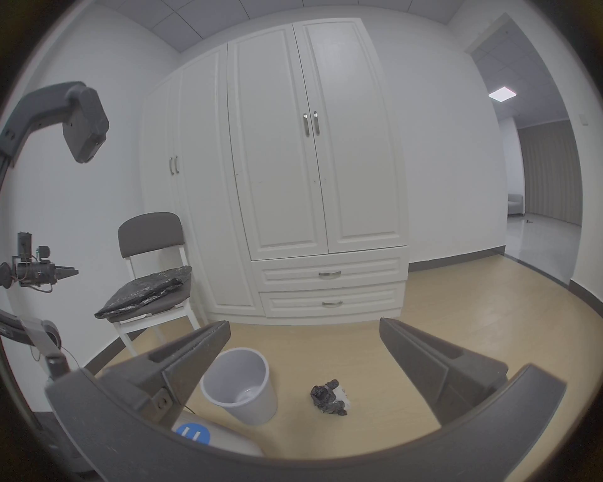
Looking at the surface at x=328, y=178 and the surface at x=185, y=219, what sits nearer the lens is the surface at x=328, y=178.
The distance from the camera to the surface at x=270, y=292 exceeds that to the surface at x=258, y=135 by eight inches.
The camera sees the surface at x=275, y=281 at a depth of thirty-three inches.
